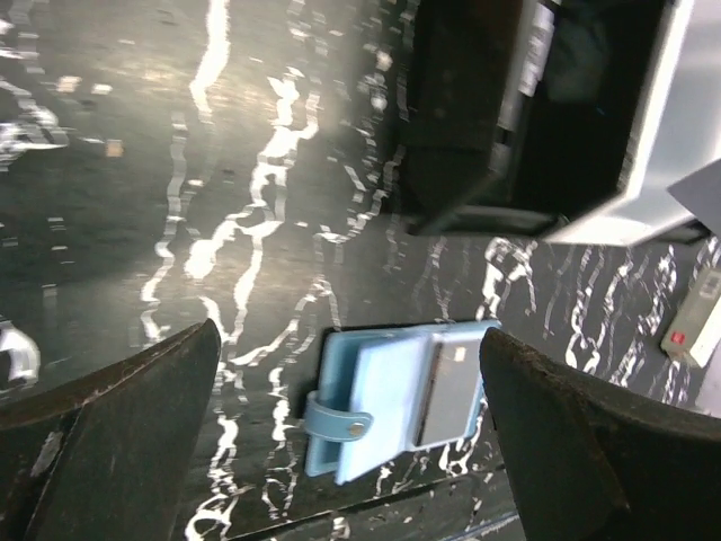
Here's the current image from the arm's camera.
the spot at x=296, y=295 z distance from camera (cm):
25.7
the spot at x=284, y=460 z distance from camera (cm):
28.7
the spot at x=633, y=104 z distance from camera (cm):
26.0
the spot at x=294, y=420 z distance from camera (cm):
28.2
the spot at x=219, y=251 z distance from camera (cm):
22.7
